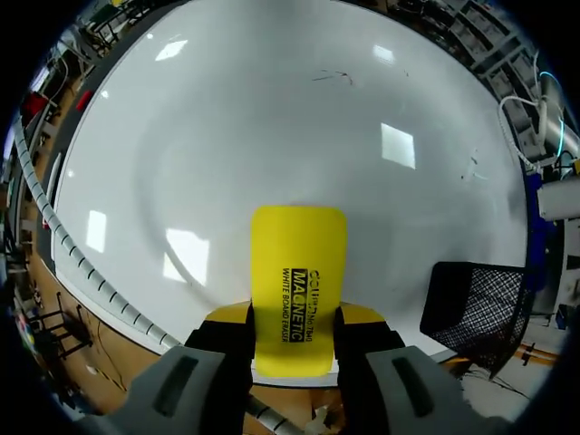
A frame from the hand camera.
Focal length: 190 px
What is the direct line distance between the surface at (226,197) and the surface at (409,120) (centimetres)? Approximately 18.5 cm.
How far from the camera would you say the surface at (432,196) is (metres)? The depth is 0.143 m.
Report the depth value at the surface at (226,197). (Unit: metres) About 0.125 m.
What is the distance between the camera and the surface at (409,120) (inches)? That's 5.8 in.
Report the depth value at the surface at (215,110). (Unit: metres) 0.129 m, roughly.
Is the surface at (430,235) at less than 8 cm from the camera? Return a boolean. False
